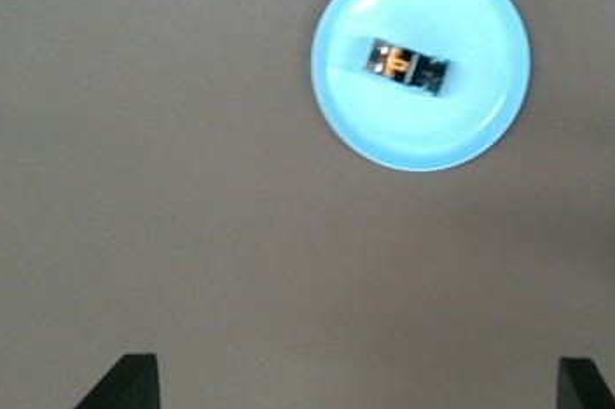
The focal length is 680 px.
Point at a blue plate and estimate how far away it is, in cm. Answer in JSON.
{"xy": [435, 7], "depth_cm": 58.5}
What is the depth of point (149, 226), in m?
0.631
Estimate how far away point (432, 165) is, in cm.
60.0
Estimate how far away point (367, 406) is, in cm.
65.7
